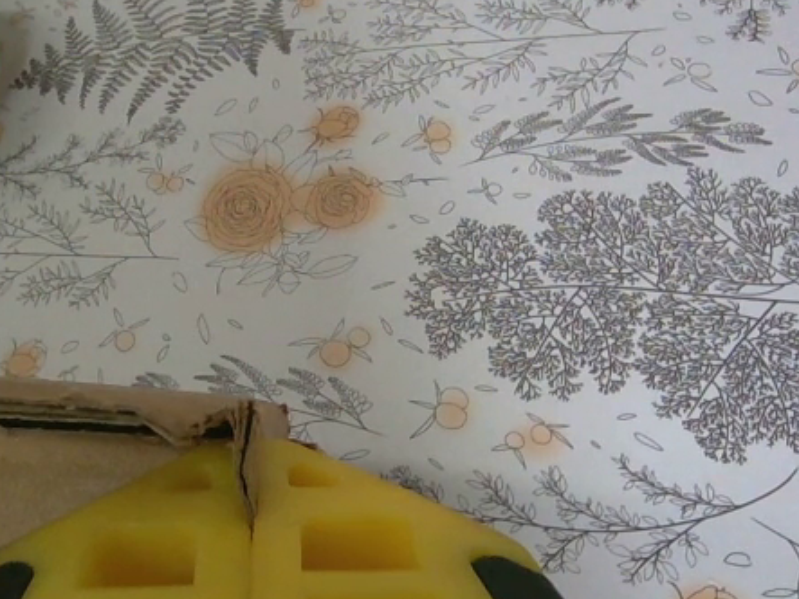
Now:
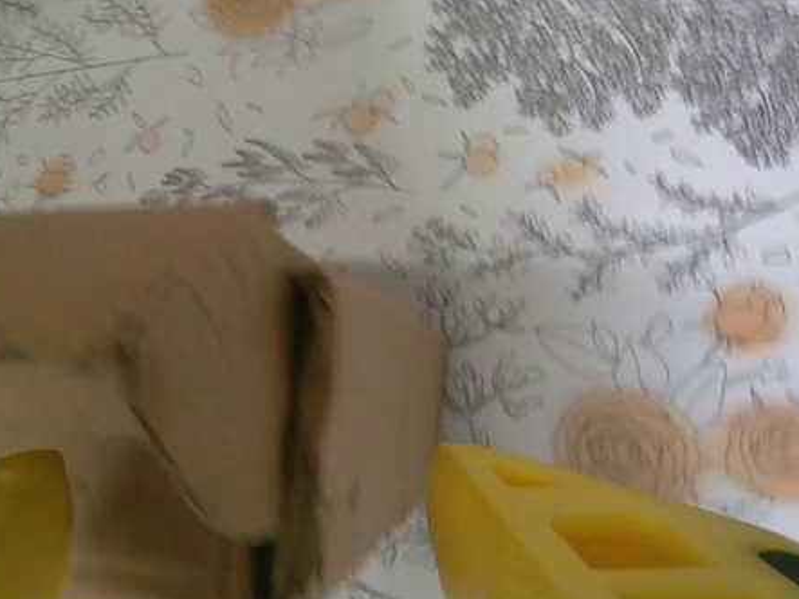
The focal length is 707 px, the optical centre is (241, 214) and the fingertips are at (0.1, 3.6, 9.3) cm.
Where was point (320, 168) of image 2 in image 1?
[292, 396]
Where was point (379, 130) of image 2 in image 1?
[354, 367]
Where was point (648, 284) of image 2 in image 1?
[610, 568]
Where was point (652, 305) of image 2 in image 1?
[614, 593]
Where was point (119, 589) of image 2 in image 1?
out of view
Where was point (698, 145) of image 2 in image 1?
[660, 429]
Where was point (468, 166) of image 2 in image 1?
[438, 418]
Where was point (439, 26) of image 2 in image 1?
[420, 273]
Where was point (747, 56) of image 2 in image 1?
[703, 348]
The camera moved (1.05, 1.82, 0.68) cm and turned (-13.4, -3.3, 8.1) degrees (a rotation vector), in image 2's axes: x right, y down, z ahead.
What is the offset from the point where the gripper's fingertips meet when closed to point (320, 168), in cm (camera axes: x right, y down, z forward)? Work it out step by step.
In image 1: (292, 396)
Lens distortion: small
With the camera's turn undone = (292, 396) rotated by (13.4, 3.3, -8.1) degrees = (344, 216)
Shift in y = 216 − 168 = 48 px
Pixels from centre = 216 − 214 = 2 px
Depth = (focal length × move down − pixels from centre × move ahead) / shift = (707 × 1.82 − 2 × 0.68) / 48 = (1286.74 − 1.36) / 48 = 1285.38 / 48 = 26.8 cm
Right of the camera = (x − centre x) × depth / focal length = (320 − 241) × 26.8 / 707 = 3.0 cm
Down from the camera = (y − centre y) × depth / focal length = (168 − 214) × 26.8 / 707 = -1.7 cm
From the fingertips = (right, down, depth) − fingertips = (3.0, -1.7, 26.8) − (0.1, 3.6, 9.3) = (2.9, -5.3, 17.5) cm
Would closing now pinch that exact spot? no
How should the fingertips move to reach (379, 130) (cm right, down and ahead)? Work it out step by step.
In image 1: (354, 367)
Lens distortion: small
With the camera's turn undone = (354, 367) rotated by (13.4, 3.3, -8.1) degrees = (402, 181)
Shift in y = 181 − 130 = 51 px
Pixels from centre = 181 − 214 = -33 px
Depth = (focal length × move down − pixels from centre × move ahead) / shift = (707 × 1.82 − (-33) × 0.68) / 51 = (1286.74 − (-22.44)) / 51 = 1309.18 / 51 = 25.7 cm
Right of the camera = (x − centre x) × depth / focal length = (379 − 241) × 25.7 / 707 = 5.0 cm
Down from the camera = (y − centre y) × depth / focal length = (130 − 214) × 25.7 / 707 = -3.1 cm
From the fingertips = (right, down, depth) − fingertips = (5.0, -3.1, 25.7) − (0.1, 3.6, 9.3) = (4.9, -6.7, 16.4) cm
Would closing now pinch that exact spot? no
